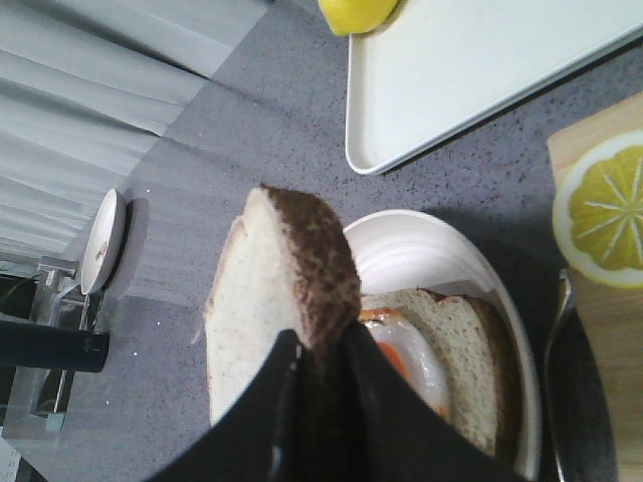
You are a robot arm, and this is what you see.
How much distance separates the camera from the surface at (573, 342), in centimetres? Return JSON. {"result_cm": 20.7}
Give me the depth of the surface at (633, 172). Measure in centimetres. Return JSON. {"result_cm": 18.6}
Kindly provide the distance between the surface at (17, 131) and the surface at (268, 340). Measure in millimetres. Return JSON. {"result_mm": 990}
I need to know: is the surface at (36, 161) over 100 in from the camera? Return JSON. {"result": false}
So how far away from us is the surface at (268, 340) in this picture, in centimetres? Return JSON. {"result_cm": 14.3}
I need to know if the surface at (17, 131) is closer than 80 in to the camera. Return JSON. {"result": true}
